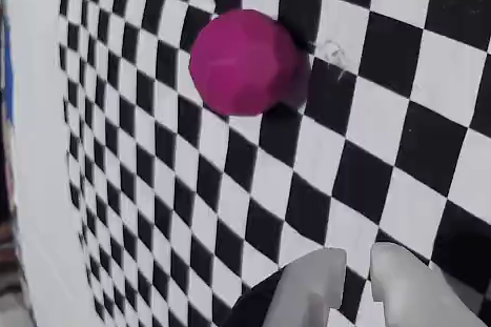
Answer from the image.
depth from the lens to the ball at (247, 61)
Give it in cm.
I'd say 16.5 cm.
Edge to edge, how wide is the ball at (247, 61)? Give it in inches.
roughly 1.3 in
